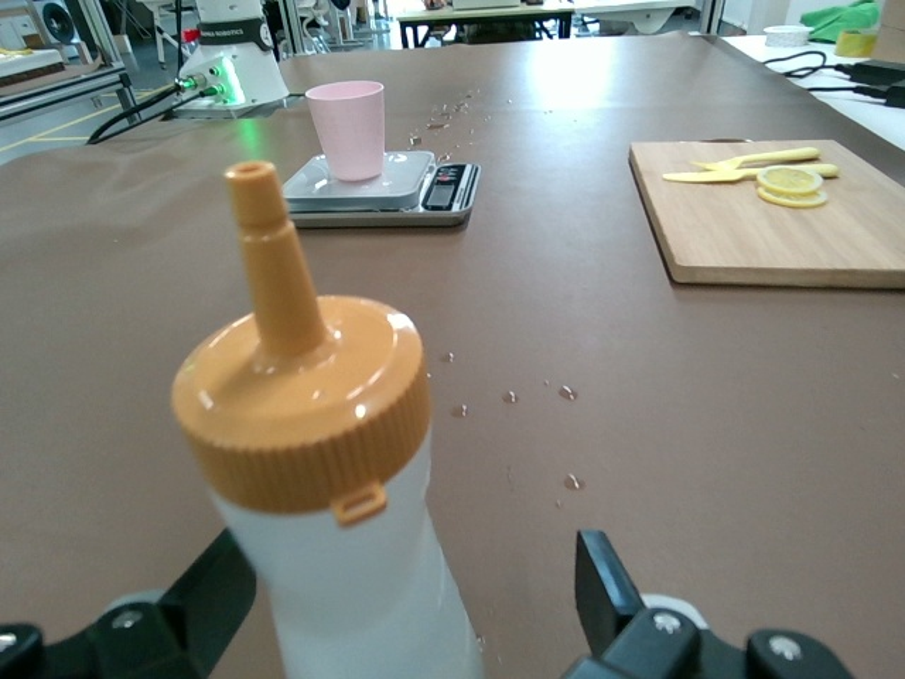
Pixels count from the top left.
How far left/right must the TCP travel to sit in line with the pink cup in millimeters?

87 mm to the left.

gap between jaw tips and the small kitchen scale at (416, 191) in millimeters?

430 mm.

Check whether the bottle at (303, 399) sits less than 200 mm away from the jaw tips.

Yes.

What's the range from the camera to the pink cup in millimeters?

507 mm.

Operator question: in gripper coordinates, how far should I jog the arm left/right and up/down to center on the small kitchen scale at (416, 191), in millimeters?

25 mm to the left / 163 mm up.

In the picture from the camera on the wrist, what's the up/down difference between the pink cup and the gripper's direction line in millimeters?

234 mm up.

